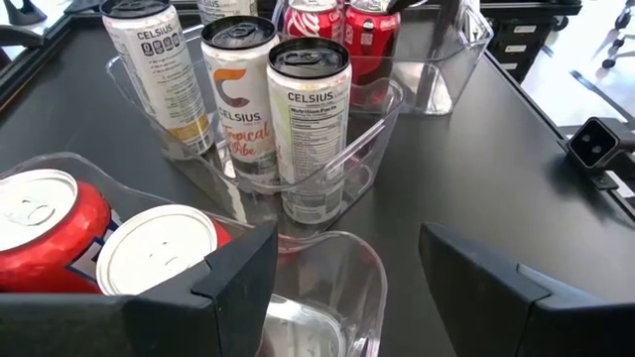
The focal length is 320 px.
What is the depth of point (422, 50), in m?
0.552
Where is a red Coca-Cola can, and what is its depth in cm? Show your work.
Position in the image: (314, 19)
Opposite edges: (285, 20), (341, 20)
Size in pixels = 341 - 285 = 56 px
Physical size ≈ 6.4 cm
Distance from the camera = focal length * physical size / size in pixels = 320 * 6.4 / 56 = 36.6 cm
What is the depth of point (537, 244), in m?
0.305
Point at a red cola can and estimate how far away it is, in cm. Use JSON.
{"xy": [58, 217], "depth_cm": 16.4}
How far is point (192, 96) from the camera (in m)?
0.319
